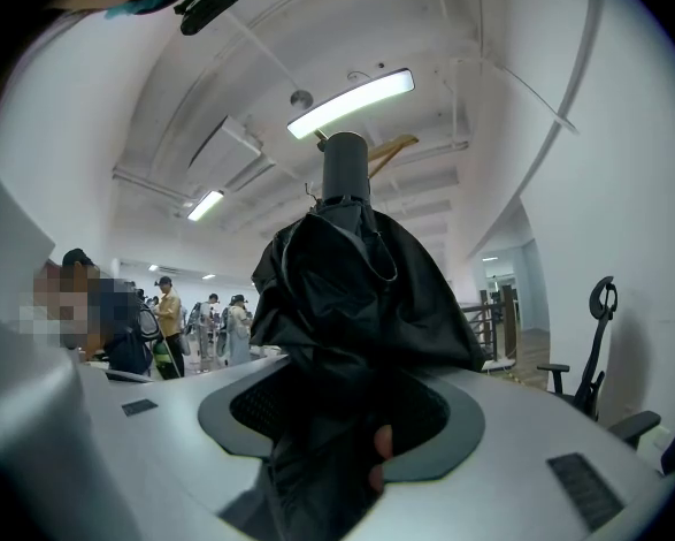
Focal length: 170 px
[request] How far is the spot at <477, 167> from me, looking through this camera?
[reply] Its depth is about 6.2 feet.
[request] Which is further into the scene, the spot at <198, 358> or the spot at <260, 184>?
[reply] The spot at <198, 358> is farther.
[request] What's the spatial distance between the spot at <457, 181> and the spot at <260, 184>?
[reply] Around 12.3 feet.
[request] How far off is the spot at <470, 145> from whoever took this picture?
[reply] Close to 6.0 feet.
